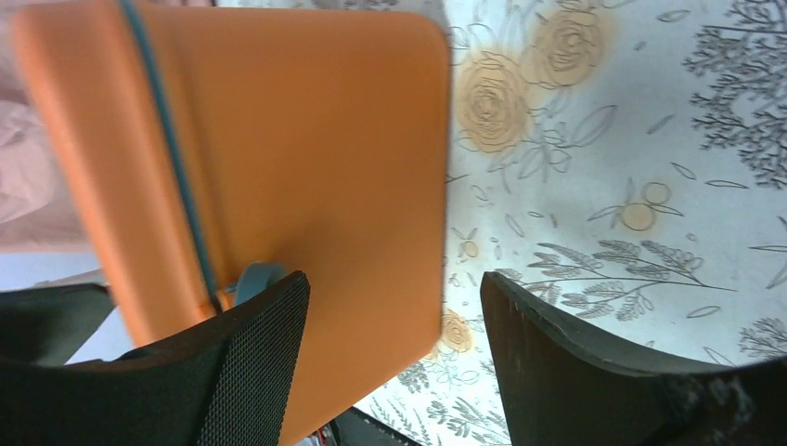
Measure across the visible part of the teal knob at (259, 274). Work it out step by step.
Physical size ~ 1.8 cm
Edge pixels: (233, 292), (277, 264)
Size in pixels = sqrt((277 - 233)**2 + (292 - 264)**2) = 52 px
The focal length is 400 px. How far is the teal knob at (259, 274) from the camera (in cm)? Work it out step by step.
Depth = focal length * physical size / size in pixels = 400 * 1.8 / 52 = 13.8 cm
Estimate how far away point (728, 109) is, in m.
0.115
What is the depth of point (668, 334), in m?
0.148
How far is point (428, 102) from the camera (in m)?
0.188
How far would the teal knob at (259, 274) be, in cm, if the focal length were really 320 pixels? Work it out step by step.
Depth = focal length * physical size / size in pixels = 320 * 1.8 / 52 = 11.1 cm
